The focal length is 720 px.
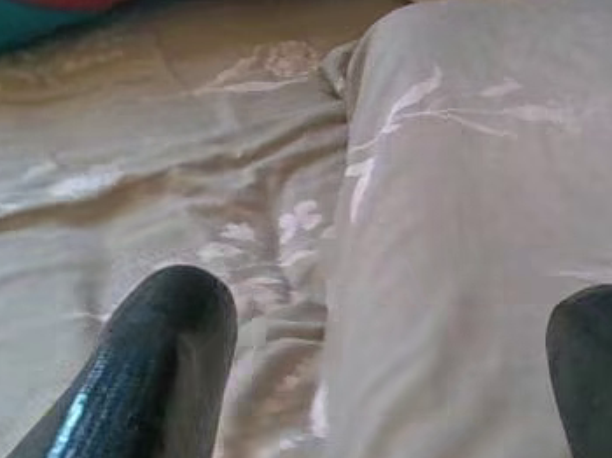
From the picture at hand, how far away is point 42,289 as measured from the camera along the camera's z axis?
535mm

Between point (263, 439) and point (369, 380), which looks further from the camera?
point (263, 439)

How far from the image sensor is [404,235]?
1.366 feet

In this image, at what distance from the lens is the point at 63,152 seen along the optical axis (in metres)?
0.665

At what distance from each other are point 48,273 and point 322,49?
1.277ft

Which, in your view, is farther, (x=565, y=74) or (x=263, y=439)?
(x=565, y=74)

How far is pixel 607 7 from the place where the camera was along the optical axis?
1.941ft

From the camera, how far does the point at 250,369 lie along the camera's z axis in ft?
1.486

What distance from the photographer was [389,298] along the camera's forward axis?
1.252 ft

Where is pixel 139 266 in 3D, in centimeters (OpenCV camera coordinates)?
(-12.9, 3.1, 54.9)

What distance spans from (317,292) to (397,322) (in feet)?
0.522

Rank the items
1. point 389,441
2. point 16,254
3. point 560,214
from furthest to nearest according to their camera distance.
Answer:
point 16,254 > point 560,214 > point 389,441

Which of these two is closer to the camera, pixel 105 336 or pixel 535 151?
pixel 105 336

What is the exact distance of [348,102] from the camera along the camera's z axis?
654 mm

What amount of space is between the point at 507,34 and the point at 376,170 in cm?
19.1

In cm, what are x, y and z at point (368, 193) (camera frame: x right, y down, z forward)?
(4.2, -2.3, 47.8)

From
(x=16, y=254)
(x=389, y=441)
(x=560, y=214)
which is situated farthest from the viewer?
(x=16, y=254)

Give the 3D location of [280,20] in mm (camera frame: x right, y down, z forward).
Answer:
(-29, -239, 826)

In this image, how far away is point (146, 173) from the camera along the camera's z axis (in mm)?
633

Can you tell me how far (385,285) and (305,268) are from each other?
0.502 ft

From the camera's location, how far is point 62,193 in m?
0.619

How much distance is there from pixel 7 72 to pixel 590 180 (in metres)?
0.624

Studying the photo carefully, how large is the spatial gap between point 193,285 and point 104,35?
0.791m
